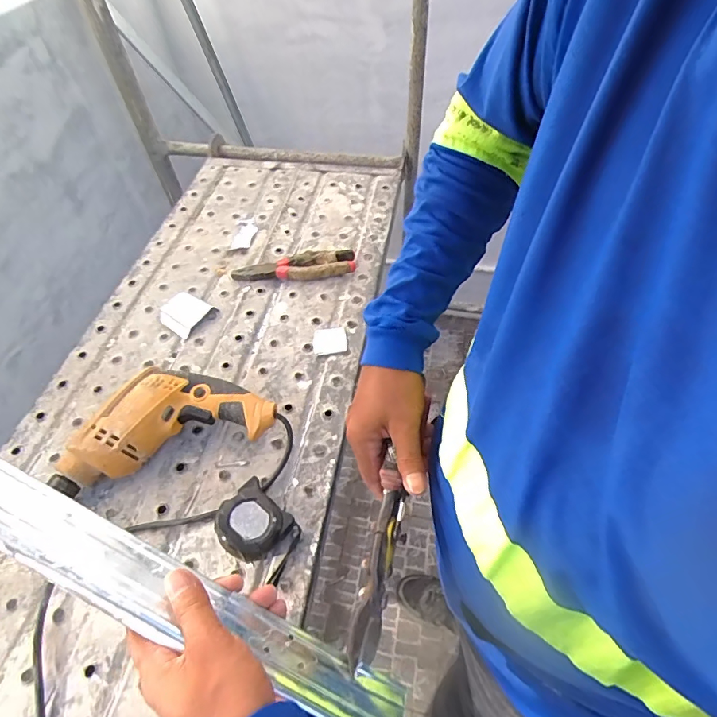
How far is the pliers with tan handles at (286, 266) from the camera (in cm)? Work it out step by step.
Opposite edges: (233, 270), (355, 263)
Real size ≈ 19.5 cm
Size in the image = √((355 − 233)² + (270 − 263)²) = 122 px
Focal length ≈ 440 px
Depth = focal length × real size / size in the image = 440 × 19.5 / 122 = 70.3 cm
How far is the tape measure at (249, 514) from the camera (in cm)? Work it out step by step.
Opposite edges: (222, 548), (274, 500)
Real size ≈ 7.2 cm
Size in the image = √((274 − 222)² + (548 − 500)²) = 71 px
Depth = focal length × real size / size in the image = 440 × 7.2 / 71 = 44.6 cm
